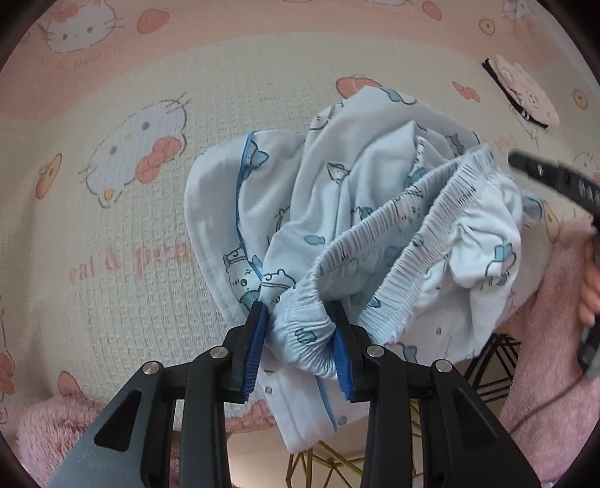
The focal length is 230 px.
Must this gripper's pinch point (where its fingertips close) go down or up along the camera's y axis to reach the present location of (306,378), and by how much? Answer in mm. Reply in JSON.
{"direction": "down", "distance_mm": 39}

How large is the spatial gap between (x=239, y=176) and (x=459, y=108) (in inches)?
11.72

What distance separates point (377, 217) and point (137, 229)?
18.8cm

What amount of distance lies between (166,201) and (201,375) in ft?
0.514

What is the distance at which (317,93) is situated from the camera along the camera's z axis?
0.644 ft

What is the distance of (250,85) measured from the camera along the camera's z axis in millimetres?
196

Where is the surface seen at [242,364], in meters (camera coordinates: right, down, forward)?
(-0.020, 0.041, 0.074)

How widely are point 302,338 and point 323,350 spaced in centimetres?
1.2

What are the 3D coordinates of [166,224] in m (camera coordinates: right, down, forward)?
(-0.108, -0.021, 0.167)

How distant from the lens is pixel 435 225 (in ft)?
0.328

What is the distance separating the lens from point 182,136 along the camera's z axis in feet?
0.596

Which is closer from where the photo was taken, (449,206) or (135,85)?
(449,206)

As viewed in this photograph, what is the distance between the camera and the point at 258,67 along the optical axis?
0.667 feet

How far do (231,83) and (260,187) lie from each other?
161 millimetres

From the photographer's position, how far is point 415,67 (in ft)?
0.717

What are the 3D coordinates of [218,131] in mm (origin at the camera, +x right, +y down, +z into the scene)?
(-73, -108, 183)

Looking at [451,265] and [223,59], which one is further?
[223,59]

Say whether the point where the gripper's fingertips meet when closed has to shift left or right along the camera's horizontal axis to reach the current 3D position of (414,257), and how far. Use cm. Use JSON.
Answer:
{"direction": "right", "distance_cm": 5.5}

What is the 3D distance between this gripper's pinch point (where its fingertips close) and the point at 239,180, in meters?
0.085

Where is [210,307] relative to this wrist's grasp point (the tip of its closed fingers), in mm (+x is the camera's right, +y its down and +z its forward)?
(-64, 8, 27)

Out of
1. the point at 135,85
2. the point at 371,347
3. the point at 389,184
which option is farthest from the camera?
the point at 135,85

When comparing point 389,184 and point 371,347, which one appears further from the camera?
point 389,184

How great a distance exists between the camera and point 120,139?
0.180 metres

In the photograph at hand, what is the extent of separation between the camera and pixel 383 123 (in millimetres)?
130

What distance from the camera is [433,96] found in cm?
20.7

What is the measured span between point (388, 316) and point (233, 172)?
12.0cm

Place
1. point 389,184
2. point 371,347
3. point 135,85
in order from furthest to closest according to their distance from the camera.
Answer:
point 135,85, point 389,184, point 371,347
